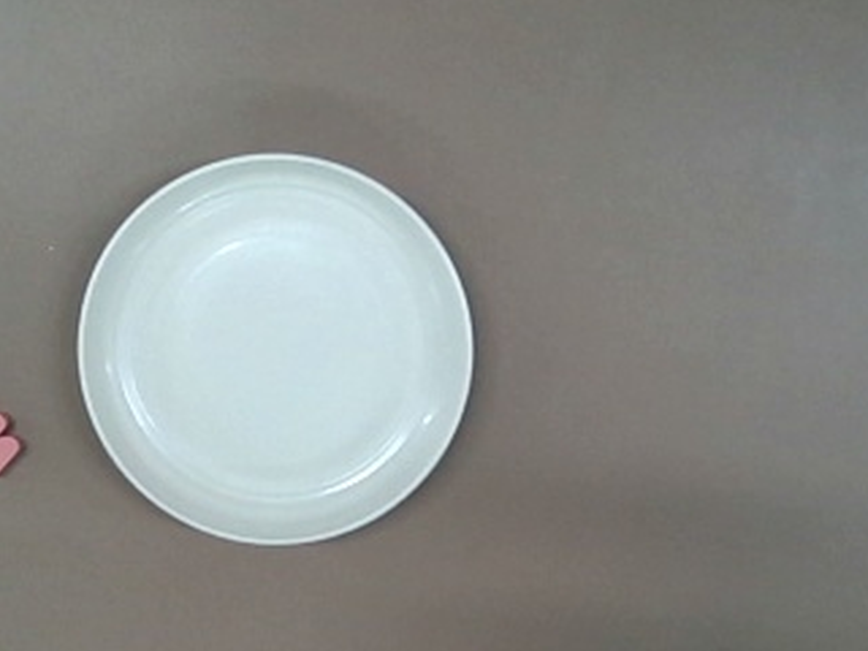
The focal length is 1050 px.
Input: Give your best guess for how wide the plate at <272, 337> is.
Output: About 19.6 centimeters.
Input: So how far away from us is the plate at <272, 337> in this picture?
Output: About 54.6 centimeters.
